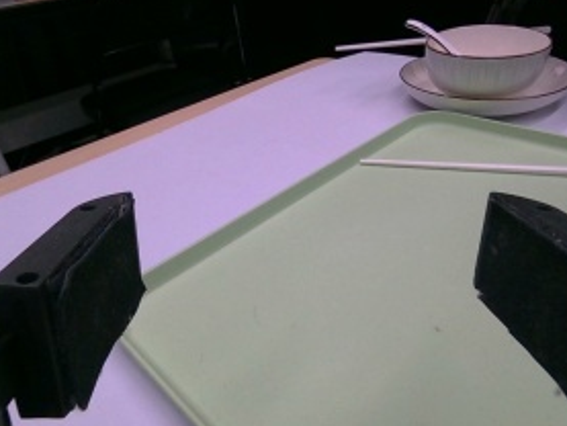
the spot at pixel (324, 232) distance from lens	0.322 metres
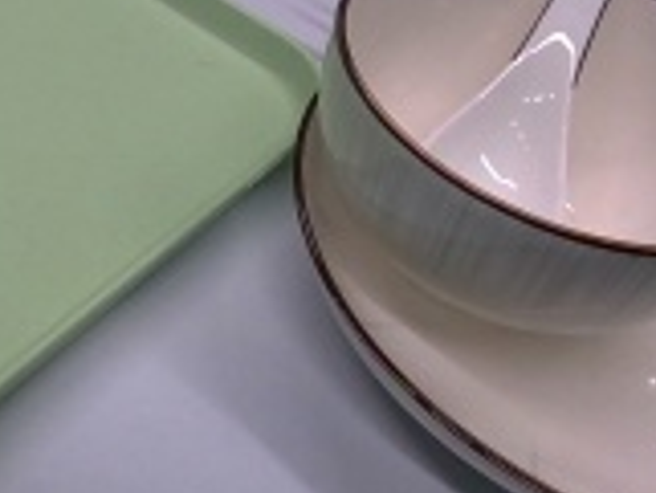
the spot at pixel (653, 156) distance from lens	0.262 metres
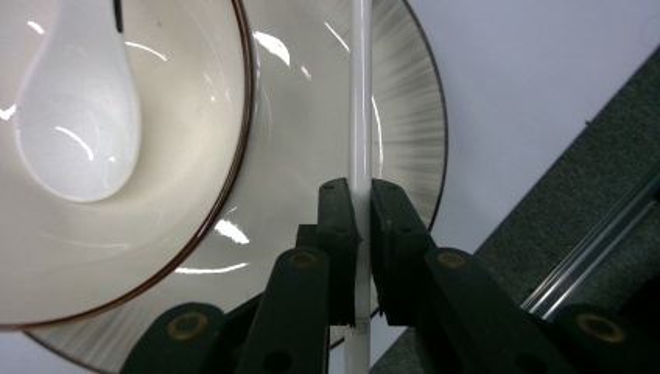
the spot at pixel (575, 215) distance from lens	0.882 metres
